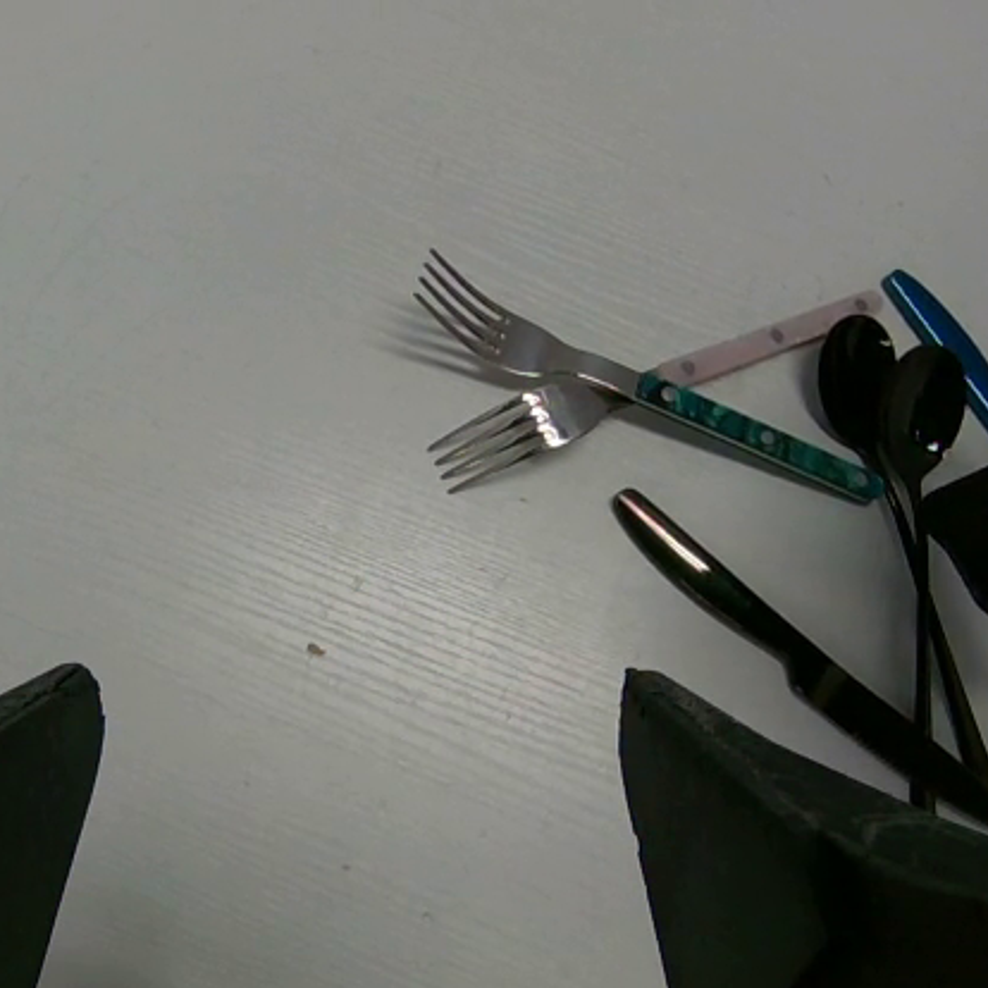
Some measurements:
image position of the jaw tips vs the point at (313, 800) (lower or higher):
higher
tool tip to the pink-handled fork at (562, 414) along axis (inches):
8.1
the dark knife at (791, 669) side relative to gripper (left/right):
right
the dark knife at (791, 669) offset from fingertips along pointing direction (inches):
5.1
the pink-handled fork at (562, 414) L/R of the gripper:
right
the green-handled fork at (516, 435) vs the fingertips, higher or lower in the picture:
higher
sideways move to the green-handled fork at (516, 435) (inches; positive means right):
2.1
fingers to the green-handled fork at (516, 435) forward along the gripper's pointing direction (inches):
7.9
